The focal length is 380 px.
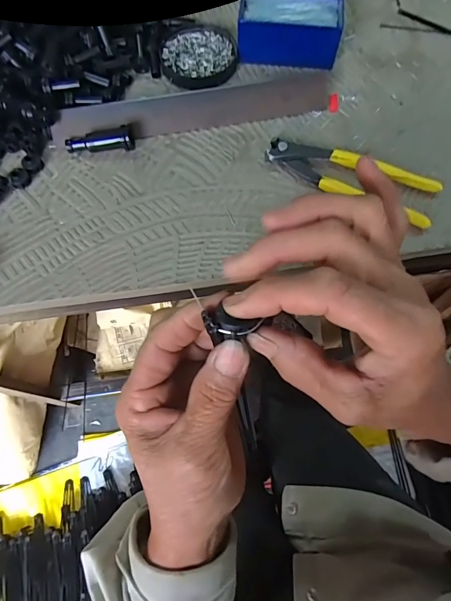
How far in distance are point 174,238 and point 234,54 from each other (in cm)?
23.8

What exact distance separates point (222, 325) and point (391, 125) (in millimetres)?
356

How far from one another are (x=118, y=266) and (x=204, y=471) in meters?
0.22

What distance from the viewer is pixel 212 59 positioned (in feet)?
1.42

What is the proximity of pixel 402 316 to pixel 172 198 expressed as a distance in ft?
0.91

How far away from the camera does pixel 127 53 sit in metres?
0.42

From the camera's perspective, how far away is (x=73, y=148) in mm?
386

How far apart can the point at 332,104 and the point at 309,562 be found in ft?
1.54

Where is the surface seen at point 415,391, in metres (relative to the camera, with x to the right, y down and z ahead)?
(0.077, 0.037, 0.156)

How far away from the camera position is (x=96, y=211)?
366mm

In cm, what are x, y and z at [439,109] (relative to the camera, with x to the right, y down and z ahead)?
(22.9, -20.5, 41.0)

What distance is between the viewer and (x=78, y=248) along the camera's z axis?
352 millimetres

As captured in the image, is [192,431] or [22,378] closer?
[192,431]

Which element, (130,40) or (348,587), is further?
(130,40)

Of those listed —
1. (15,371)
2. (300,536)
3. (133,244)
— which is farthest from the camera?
(15,371)

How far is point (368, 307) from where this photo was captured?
0.14 meters

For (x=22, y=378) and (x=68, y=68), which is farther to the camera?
(x=22, y=378)

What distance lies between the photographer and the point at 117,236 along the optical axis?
0.35m

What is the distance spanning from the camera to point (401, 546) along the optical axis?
387 millimetres

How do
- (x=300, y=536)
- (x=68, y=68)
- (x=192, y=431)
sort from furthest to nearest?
1. (x=300, y=536)
2. (x=68, y=68)
3. (x=192, y=431)

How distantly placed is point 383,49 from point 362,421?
0.46 meters

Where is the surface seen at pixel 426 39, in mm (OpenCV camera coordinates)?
(238, -309, 453)

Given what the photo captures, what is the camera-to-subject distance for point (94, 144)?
37.7cm
